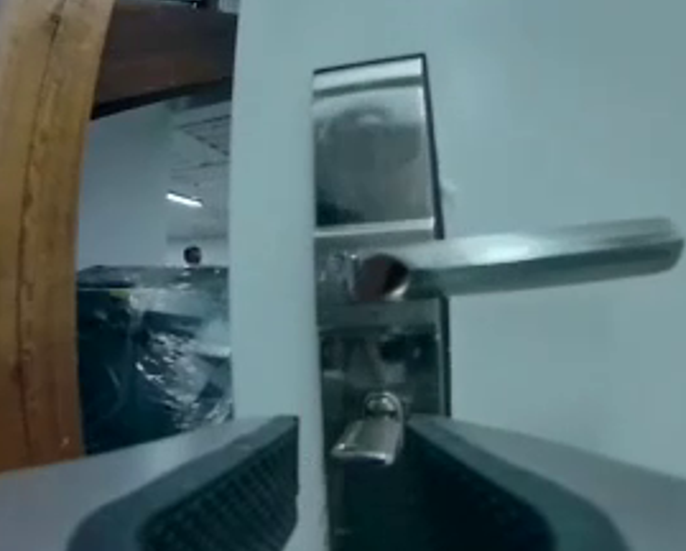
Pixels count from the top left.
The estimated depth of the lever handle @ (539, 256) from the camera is one hundred fifteen millimetres.
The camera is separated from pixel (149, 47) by six hundred eighty-six millimetres.
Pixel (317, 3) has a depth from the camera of two hundred two millimetres.
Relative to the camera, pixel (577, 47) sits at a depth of one hundred sixty-five millimetres.
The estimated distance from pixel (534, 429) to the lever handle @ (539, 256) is one hundred three millimetres.
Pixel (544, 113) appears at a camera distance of one hundred seventy millimetres.
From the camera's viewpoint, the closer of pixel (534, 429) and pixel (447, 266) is pixel (447, 266).
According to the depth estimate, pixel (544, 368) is one hundred seventy-one millimetres from the camera.
